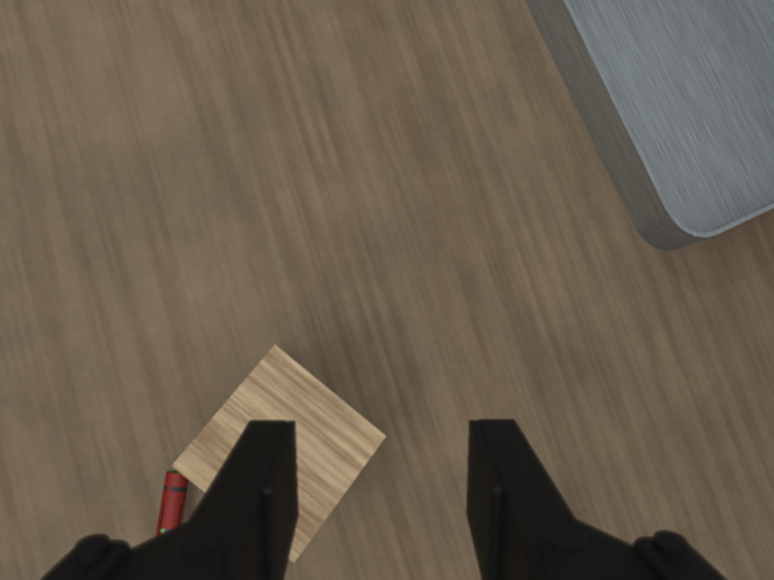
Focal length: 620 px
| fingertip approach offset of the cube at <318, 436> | 0.108 m |
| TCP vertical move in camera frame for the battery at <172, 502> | down |
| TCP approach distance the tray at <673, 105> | 0.308 m |
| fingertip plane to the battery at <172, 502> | 0.126 m |
